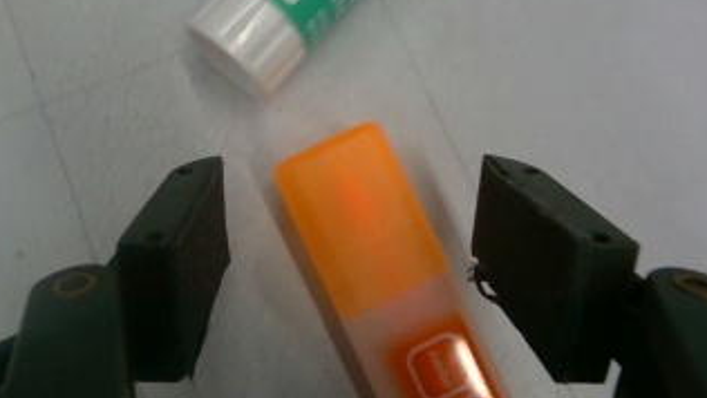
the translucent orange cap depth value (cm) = 10
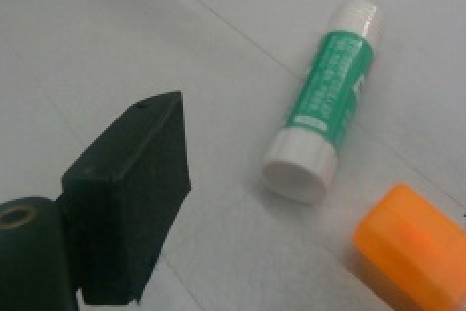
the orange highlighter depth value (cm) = 13
